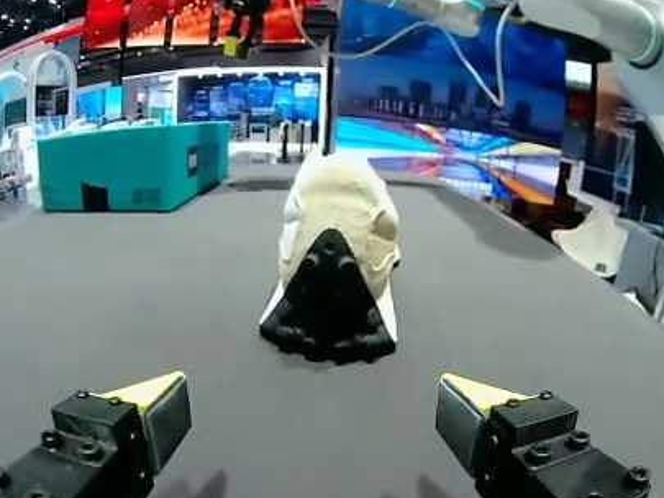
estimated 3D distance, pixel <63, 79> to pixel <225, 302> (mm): 6482
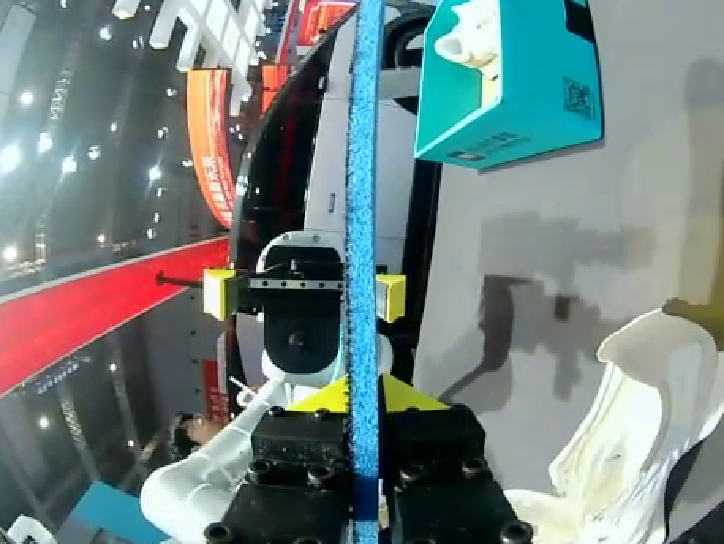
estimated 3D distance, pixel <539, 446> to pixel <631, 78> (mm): 448
